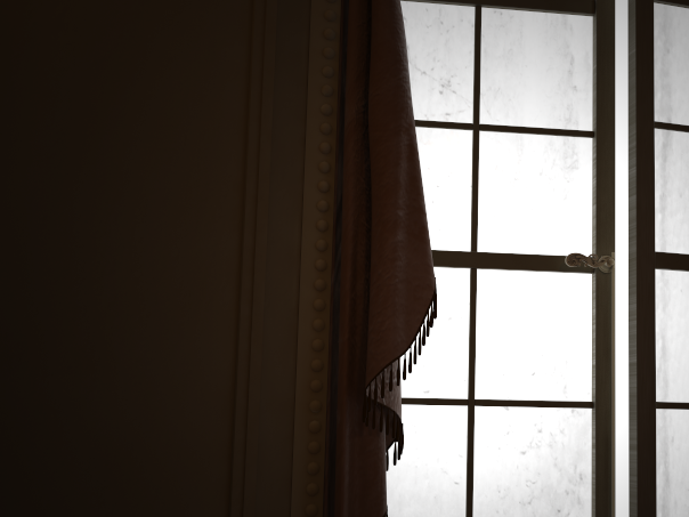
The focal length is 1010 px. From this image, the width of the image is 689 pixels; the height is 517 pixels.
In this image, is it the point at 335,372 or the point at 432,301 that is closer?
the point at 432,301

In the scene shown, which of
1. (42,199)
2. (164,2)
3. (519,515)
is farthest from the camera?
(519,515)

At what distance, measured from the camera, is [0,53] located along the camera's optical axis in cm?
186

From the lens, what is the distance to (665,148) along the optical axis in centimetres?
223

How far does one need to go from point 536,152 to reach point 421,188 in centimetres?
50

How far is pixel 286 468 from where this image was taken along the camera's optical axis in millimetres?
1915

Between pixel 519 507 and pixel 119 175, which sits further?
pixel 519 507

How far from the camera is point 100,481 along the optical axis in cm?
182

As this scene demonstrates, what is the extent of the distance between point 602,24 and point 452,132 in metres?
0.45

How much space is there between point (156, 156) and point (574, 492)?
114 centimetres

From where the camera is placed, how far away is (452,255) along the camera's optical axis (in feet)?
7.43

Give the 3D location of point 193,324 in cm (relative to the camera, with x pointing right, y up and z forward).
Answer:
(-27, -12, 191)

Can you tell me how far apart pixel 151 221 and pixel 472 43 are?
90cm

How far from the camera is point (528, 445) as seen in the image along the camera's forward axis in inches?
87.0

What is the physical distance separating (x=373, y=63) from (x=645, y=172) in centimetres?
67

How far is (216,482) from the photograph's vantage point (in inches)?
73.9

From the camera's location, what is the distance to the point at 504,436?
221 centimetres

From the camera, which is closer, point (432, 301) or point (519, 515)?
point (432, 301)

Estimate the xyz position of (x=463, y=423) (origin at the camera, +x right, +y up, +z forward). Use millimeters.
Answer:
(262, -366, 2215)

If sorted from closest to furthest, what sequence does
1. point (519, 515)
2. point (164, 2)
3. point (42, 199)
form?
1. point (42, 199)
2. point (164, 2)
3. point (519, 515)

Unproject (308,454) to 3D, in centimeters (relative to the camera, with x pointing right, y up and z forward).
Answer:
(-7, -37, 192)

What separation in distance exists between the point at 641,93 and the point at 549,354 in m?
0.62

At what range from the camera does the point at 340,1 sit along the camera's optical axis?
2076 millimetres
